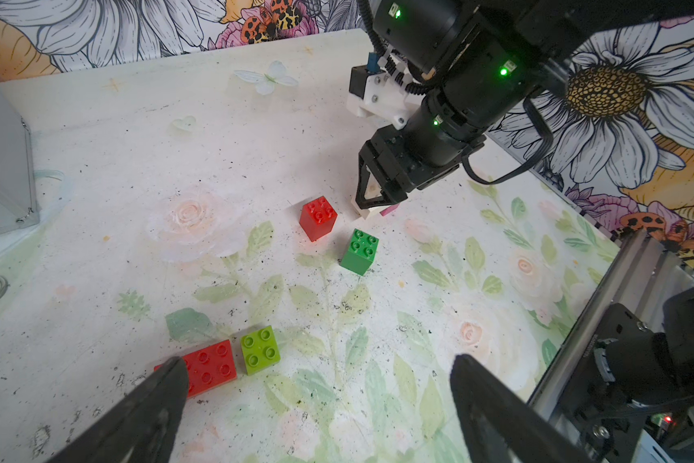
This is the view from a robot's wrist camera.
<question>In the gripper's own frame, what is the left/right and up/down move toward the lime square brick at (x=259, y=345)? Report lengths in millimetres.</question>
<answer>59 left, then 125 down</answer>
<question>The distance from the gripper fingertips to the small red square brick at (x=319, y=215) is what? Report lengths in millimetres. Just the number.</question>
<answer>234</answer>
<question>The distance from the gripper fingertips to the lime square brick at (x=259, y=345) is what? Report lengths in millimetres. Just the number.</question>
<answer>179</answer>
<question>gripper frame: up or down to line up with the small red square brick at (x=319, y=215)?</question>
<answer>down</answer>
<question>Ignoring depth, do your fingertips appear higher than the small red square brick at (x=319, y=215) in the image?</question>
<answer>no</answer>
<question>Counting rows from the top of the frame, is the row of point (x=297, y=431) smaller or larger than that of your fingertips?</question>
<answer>larger</answer>
